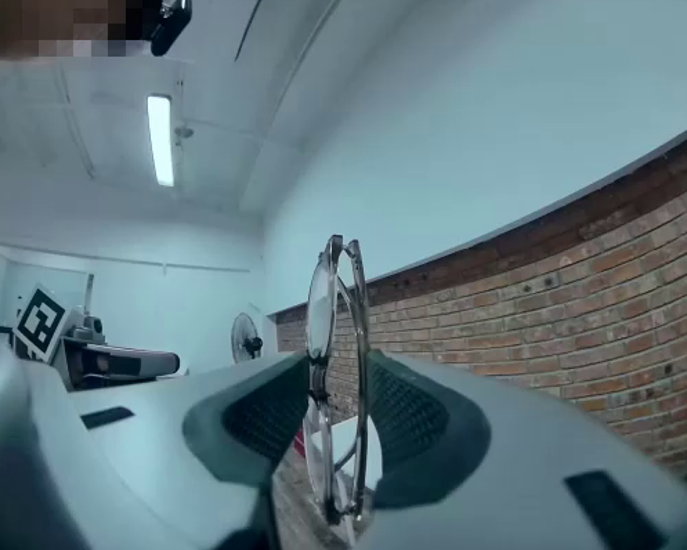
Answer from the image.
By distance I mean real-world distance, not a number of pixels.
| measured distance the spot at pixel 369,76 to the spot at pixel 384,272 | 1459mm. |
| the spot at pixel 243,94 depth | 1399mm. |
| nearer to lens (the spot at pixel 393,382 / the spot at pixel 405,58) | The spot at pixel 393,382. |
| depth margin the spot at pixel 384,272 over the spot at pixel 472,145 | 413mm. |
